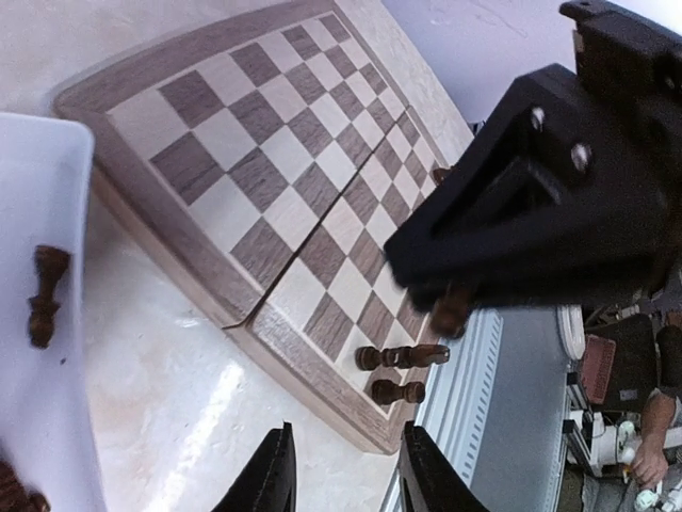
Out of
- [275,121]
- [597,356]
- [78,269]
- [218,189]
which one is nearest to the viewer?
[78,269]

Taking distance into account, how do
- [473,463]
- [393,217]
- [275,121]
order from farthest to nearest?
1. [473,463]
2. [393,217]
3. [275,121]

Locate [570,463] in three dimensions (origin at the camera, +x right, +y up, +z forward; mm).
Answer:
(535, -484, 677)

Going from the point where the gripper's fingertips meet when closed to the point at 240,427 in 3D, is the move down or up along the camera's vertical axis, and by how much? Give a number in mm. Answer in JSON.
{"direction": "down", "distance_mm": 42}

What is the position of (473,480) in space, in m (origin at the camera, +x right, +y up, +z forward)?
(0.140, -0.239, 0.337)

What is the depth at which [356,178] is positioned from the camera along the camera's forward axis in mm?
265

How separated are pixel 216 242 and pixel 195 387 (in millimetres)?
75

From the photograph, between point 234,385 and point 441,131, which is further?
point 441,131

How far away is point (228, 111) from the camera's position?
0.197 metres

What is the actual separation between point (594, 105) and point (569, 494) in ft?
3.002

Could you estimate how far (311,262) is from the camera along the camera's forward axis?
21.6cm

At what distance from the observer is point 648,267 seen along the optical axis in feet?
0.284

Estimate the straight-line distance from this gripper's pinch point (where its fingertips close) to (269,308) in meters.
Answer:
0.105

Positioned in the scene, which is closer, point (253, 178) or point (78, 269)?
point (78, 269)

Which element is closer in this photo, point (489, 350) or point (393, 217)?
point (393, 217)

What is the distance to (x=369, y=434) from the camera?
220mm

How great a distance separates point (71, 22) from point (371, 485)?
1.209 feet

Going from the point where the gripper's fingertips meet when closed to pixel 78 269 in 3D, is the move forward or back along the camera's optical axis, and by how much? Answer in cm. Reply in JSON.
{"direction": "forward", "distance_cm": 2.3}

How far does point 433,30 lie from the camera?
0.530 m

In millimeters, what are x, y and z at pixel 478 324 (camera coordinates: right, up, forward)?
(156, -78, 408)

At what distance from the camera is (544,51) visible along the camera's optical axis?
48.0 centimetres

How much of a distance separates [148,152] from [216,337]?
10.1 cm

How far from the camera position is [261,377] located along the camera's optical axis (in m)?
0.205

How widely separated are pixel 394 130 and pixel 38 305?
29.8 cm

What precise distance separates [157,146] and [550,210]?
16.7cm

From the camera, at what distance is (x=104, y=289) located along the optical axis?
153mm

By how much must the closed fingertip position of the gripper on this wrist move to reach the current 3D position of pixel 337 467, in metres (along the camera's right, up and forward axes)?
(-0.005, -0.091, 0.132)
